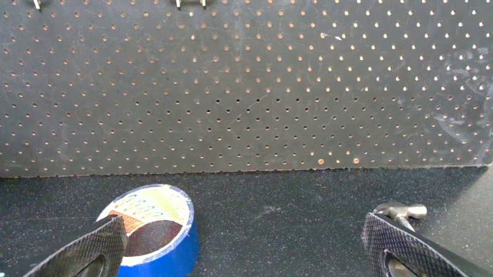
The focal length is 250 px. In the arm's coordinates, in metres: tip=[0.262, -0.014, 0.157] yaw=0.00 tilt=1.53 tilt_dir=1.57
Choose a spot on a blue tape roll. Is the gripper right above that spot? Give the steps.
Blue tape roll: at (170, 261)
Spot straight below the gripper: below the image
Error right in the image ≈ -0.063 m
Error up in the image ≈ 0.058 m
Image right, in the arm's axes = (cos(yaw), sin(yaw)) = (cos(0.00), sin(0.00)) = (1.000, 0.000)
Image up, in the arm's axes = (-sin(yaw), cos(yaw)) = (0.000, 1.000)
Move = error right * image right + error up * image up = -0.063 * (1.000, 0.000) + 0.058 * (0.000, 1.000) = (-0.063, 0.058) m
Goal = tip + move = (0.262, -0.014) + (-0.063, 0.058) = (0.199, 0.044) m
Length of the move = sqrt((-0.063)^2 + 0.058^2) = 0.086 m
Lined up (within 0.02 m)? 0.086 >= 0.02, so no
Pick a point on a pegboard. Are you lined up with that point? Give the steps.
Pegboard: at (242, 85)
Spot straight below the gripper: below the image
Error right in the image ≈ -0.007 m
Error up in the image ≈ 0.238 m
Image right, in the arm's axes = (cos(yaw), sin(yaw)) = (cos(0.00), sin(0.00)) = (1.000, 0.000)
Image up, in the arm's axes = (-sin(yaw), cos(yaw)) = (0.000, 1.000)
Move = error right * image right + error up * image up = -0.007 * (1.000, 0.000) + 0.238 * (0.000, 1.000) = (-0.007, 0.238) m
Goal = tip + move = (0.262, -0.014) + (-0.007, 0.238) = (0.255, 0.224) m
Length of the move = sqrt((-0.007)^2 + 0.238^2) = 0.238 m
Lined up (within 0.02 m)? 0.238 >= 0.02, so no
